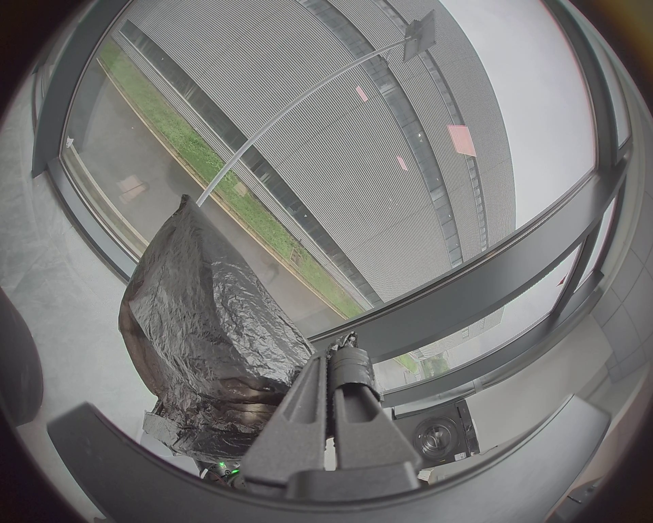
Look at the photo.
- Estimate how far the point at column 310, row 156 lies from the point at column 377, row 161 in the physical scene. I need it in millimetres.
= 160
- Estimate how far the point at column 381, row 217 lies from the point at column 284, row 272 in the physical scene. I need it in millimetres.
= 315
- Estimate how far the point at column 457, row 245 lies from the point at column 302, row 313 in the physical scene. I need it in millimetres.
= 659
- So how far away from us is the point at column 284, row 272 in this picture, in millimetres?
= 523
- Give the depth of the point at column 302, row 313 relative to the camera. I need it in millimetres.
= 642
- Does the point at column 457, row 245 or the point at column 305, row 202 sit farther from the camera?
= point at column 457, row 245
